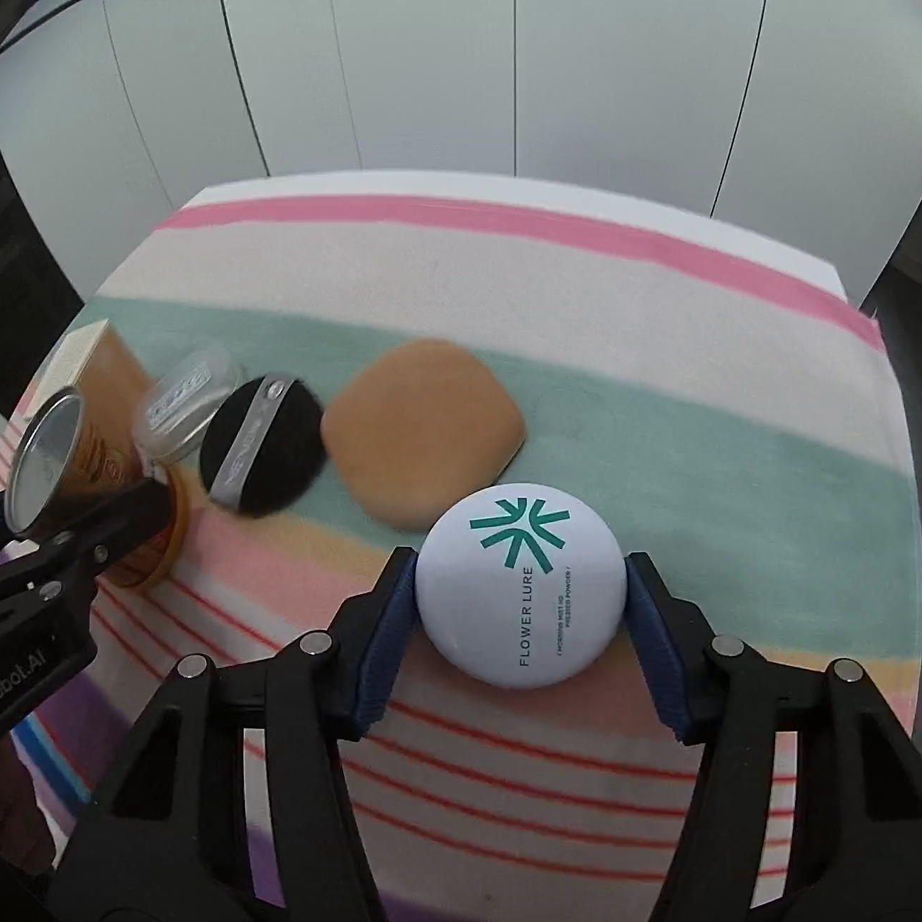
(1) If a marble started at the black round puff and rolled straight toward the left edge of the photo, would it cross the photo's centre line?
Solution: No
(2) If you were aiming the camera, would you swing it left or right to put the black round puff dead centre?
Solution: Left
